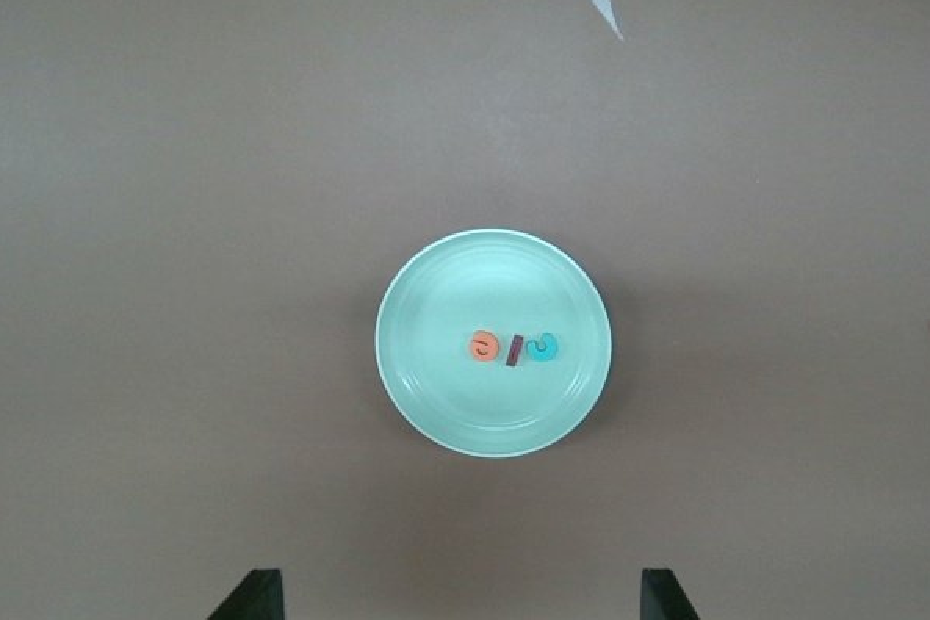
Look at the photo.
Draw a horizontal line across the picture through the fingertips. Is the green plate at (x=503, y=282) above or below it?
above
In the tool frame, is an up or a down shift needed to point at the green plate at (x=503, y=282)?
up
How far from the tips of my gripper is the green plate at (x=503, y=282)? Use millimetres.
~369 mm
